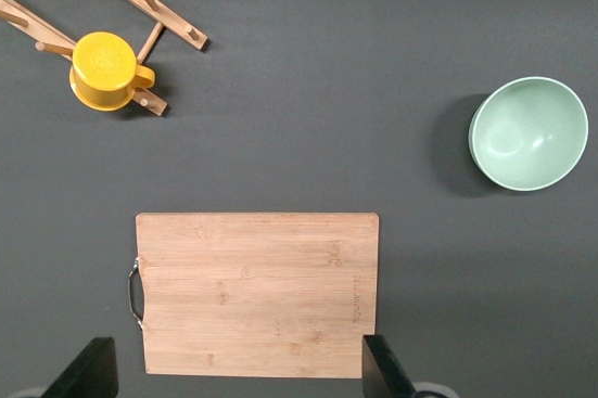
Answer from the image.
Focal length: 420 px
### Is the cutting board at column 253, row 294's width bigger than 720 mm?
No.

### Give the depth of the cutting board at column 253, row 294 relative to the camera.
Approximately 58.6 cm.

